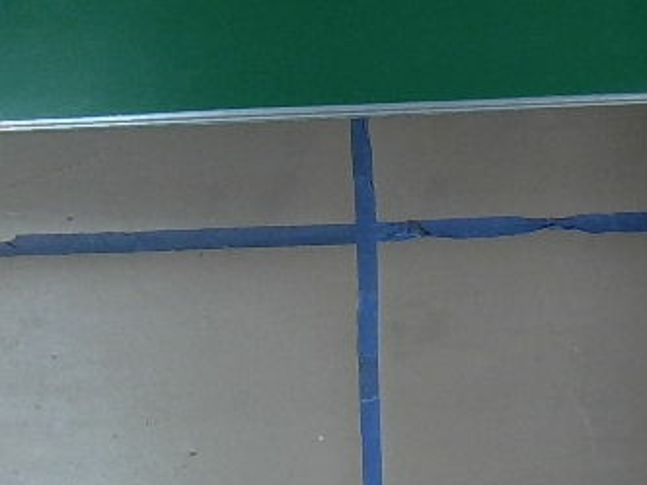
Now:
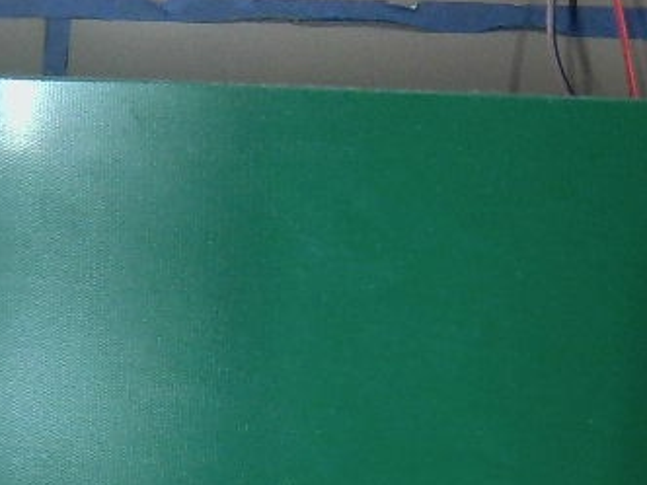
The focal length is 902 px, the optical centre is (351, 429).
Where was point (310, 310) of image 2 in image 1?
out of view
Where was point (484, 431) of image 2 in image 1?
out of view
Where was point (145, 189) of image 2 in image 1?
out of view
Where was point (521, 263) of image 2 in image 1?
out of view
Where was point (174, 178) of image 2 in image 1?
out of view
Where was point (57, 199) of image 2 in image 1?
out of view
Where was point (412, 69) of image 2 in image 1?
out of view
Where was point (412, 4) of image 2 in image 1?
out of view
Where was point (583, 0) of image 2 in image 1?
out of view
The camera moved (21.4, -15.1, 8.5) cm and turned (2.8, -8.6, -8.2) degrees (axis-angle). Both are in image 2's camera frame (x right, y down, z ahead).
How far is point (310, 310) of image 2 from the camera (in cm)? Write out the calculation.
In image 1: out of view, so can't triangulate
Depth ≈ 25.6 cm
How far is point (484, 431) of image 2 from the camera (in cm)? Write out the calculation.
In image 1: out of view, so can't triangulate
Depth ≈ 25.2 cm
